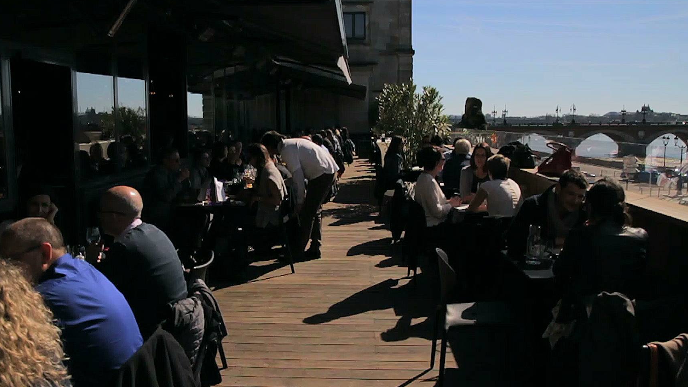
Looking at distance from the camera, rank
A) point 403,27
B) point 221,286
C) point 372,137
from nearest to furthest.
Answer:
point 221,286, point 372,137, point 403,27

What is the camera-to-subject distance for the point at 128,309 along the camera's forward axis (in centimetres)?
244

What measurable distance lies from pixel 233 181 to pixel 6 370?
6.88m

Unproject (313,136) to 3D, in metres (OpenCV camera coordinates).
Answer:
(-0.52, -0.96, 11.15)

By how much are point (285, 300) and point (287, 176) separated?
221 cm

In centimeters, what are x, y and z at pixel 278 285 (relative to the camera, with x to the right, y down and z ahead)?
(-65, 90, 640)

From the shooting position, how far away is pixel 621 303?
2537mm

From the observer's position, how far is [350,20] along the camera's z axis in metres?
35.2

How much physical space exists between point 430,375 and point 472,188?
10.9 ft

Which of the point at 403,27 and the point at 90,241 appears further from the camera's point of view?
the point at 403,27

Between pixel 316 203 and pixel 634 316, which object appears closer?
pixel 634 316

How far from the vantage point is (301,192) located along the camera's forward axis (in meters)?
7.48

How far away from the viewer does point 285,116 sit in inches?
900

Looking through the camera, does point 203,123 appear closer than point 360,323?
No

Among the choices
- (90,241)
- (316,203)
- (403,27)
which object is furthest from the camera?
(403,27)

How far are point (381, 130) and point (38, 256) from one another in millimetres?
18560

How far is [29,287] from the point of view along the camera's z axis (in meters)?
1.68

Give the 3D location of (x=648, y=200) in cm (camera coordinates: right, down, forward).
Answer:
(217, 5, 471)

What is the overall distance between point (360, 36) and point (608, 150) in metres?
26.9

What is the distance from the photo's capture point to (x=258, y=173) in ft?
22.1

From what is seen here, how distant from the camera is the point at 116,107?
8.10 metres

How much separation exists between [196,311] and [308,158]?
194 inches

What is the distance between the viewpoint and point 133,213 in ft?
10.8
